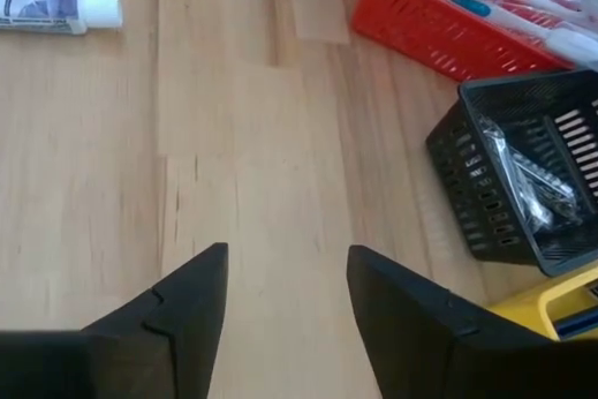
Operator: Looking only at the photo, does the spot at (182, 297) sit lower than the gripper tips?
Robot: Yes.
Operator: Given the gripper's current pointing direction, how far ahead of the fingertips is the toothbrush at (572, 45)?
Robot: About 15 cm.
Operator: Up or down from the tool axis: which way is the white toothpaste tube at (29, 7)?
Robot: Up.
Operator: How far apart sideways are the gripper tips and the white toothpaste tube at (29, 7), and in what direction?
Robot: 13 cm left.
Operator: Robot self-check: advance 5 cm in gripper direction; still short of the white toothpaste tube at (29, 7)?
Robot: Yes.
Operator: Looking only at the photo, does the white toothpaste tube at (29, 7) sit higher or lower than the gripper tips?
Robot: Higher.
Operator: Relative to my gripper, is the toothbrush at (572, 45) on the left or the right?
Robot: Right.
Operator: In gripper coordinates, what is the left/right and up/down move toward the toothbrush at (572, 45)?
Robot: 18 cm right, 6 cm up.
